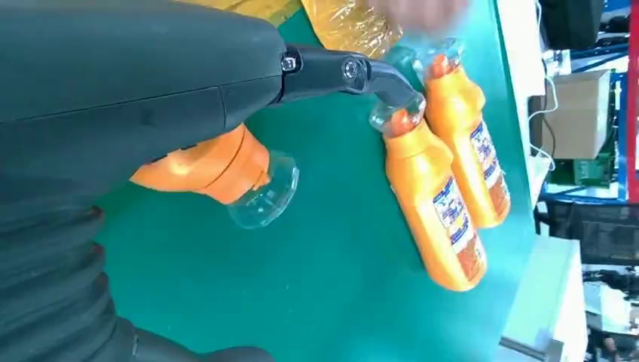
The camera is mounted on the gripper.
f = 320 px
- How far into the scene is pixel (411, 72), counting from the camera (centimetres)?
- 44.1cm
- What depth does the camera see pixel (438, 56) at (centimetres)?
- 42.9cm
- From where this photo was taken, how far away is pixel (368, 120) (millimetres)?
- 383mm
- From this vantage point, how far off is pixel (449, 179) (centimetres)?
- 40.8cm
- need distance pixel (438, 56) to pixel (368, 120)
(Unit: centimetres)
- 14.6cm
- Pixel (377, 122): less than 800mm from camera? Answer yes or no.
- yes
